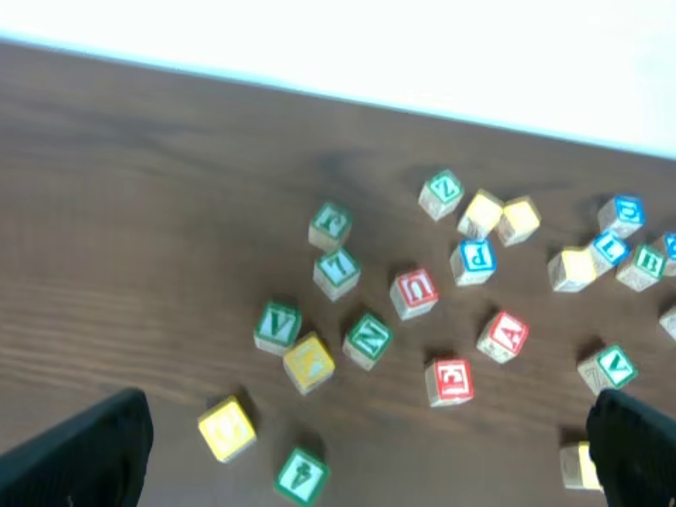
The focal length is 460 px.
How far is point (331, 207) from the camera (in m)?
0.425
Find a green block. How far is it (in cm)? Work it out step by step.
Pixel: (371, 337)
Edge pixels: (355, 325), (386, 349)
Size in the image = √((386 − 355)² + (349 − 325)²) = 39 px
Real size ≈ 3.2 cm
Depth = focal length × real size / size in the image = 460 × 3.2 / 39 = 37.7 cm
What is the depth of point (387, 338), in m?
0.374
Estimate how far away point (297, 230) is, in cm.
44.2
